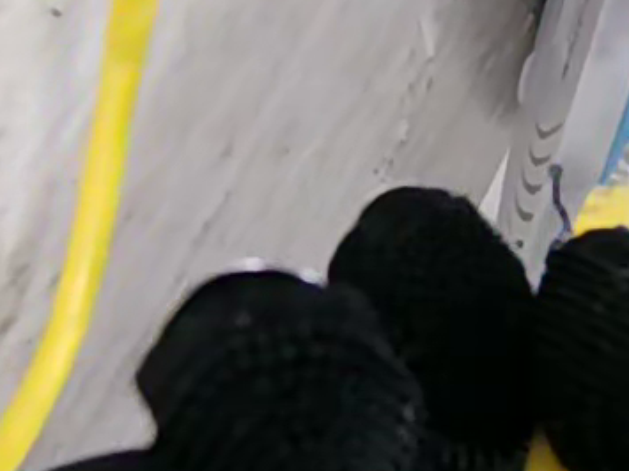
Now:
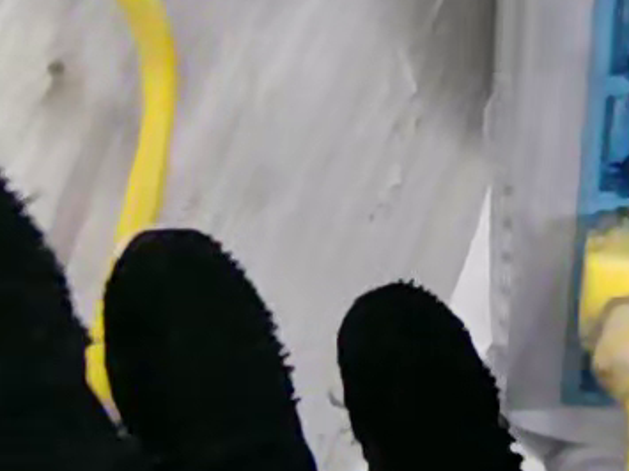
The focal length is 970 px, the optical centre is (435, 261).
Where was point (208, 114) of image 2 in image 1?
[251, 66]
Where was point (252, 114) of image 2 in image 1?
[289, 67]
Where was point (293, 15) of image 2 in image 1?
out of view
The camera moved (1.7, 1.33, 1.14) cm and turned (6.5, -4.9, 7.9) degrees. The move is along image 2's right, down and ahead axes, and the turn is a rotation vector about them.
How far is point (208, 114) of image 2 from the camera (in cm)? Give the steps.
Same point in image 1: (251, 66)
Lens distortion: small
Corrected for the turn = (251, 66) rotated by (-6.5, 4.9, -7.9) degrees = (321, 201)
Parallax in x = 321 - 208 = 113 px
Pixels from centre = 321 - 435 = -114 px
Depth = (focal length * move right - pixels from centre * move ahead) / parallax = (970 * 1.7 - (-114) * 1.14) / 113 = (1649 - (-129.96)) / 113 = 1778.96 / 113 = 15.7 cm
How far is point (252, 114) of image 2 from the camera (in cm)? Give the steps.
Same point in image 1: (289, 67)
Lens distortion: small
Corrected for the turn = (289, 67) rotated by (-6.5, 4.9, -7.9) degrees = (357, 196)
Parallax in x = 357 - 252 = 105 px
Pixels from centre = 357 - 435 = -78 px
Depth = (focal length * move right - pixels from centre * move ahead) / parallax = (970 * 1.7 - (-78) * 1.14) / 105 = (1649 - (-88.92)) / 105 = 1737.92 / 105 = 16.6 cm
